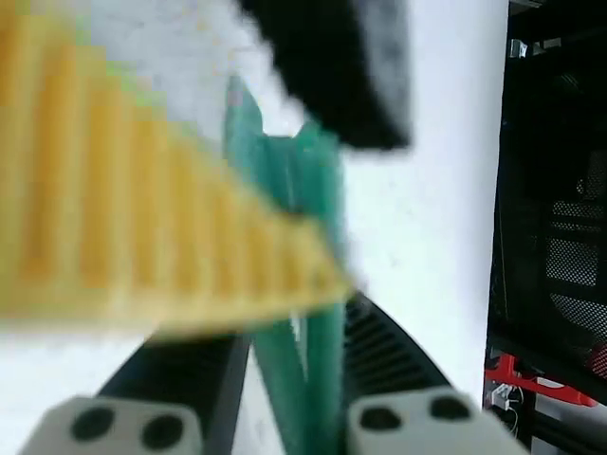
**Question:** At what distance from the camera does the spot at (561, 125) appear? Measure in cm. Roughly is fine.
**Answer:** 59 centimeters

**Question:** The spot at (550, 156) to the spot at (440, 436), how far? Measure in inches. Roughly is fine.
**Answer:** 24 inches

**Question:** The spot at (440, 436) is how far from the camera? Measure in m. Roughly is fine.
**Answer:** 0.07 meters

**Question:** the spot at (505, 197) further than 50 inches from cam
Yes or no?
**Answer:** No

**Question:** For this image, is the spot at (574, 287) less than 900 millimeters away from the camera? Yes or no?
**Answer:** Yes

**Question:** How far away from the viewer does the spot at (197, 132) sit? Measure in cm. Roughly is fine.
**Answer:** 27 centimeters

